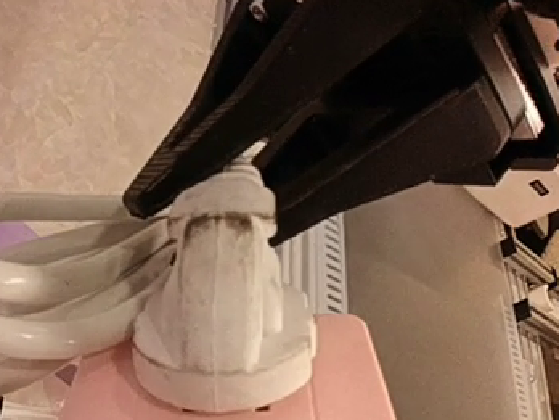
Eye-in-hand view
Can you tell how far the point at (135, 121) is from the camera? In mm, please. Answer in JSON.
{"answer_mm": 446}
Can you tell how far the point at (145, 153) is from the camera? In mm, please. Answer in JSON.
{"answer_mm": 436}
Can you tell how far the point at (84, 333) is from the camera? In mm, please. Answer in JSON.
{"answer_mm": 96}
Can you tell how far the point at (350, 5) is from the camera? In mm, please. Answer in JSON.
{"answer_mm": 109}
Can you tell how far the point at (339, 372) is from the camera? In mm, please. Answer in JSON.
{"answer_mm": 102}
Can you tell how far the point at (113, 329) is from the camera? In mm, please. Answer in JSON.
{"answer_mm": 98}
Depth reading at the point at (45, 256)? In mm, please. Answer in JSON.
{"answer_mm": 105}
